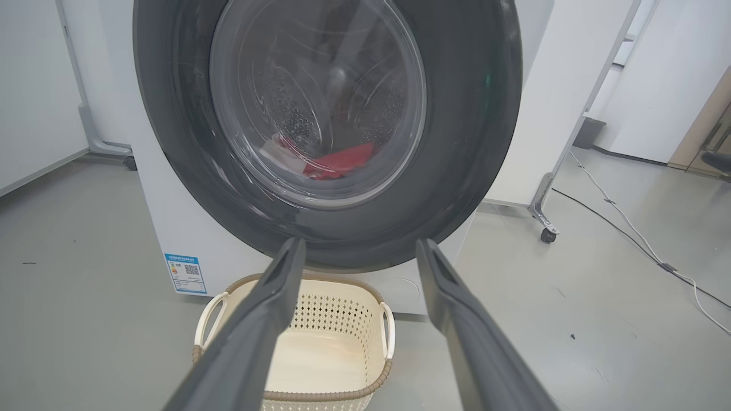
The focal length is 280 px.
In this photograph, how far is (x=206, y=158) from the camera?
420 millimetres

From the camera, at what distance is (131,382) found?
0.469 m

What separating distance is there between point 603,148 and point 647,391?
3241 millimetres

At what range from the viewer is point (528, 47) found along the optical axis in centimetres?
36.6

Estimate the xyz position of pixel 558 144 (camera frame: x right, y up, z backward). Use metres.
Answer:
(0.736, 0.296, -1.051)

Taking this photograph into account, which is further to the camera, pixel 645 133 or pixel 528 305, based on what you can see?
pixel 645 133

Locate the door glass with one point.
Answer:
(325,132)

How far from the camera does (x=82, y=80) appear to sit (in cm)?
92.3

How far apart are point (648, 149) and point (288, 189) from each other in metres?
4.070

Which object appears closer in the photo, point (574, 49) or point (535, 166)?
point (574, 49)

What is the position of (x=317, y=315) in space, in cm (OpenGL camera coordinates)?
(-10.1, -20.0, -58.8)

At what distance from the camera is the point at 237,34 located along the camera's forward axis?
373mm

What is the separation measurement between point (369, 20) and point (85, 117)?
3.930 feet

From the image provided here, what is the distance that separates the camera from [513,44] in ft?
0.926

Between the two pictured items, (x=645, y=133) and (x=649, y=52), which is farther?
(x=645, y=133)

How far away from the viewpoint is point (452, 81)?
0.362 meters

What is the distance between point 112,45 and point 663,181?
11.789 ft

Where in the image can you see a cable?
(644, 243)

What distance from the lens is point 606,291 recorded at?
0.902m
